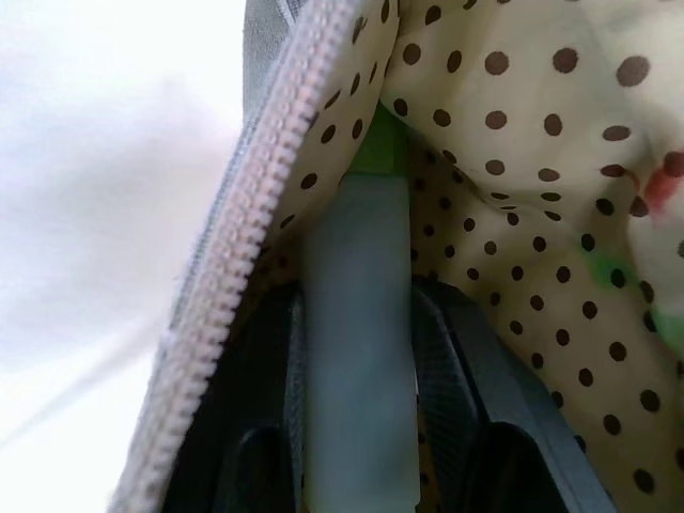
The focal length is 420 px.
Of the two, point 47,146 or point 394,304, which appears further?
point 47,146

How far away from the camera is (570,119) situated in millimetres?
67

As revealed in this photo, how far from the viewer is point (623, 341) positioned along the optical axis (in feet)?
0.251

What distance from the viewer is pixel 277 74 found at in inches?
2.10

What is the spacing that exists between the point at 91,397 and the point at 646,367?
0.192 metres

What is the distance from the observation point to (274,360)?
0.215 ft

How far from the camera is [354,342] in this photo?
0.088 m

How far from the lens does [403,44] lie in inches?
2.92

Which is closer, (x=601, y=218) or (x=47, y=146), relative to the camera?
(x=601, y=218)

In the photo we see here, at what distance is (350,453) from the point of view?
0.286ft

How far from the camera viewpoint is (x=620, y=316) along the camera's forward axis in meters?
0.078

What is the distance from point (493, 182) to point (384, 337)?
40mm

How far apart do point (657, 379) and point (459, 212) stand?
5.0cm

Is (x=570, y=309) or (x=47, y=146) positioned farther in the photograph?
(x=47, y=146)

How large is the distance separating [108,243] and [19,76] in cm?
7.7

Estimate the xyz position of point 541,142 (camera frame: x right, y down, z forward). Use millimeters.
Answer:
(36, -20, 73)

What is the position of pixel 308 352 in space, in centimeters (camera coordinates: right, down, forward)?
(-0.6, 2.0, 8.9)

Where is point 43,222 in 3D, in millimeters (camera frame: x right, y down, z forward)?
(-122, -14, 173)

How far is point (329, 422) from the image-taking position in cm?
8.7

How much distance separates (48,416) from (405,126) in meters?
0.178

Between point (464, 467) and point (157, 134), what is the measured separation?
0.192 metres
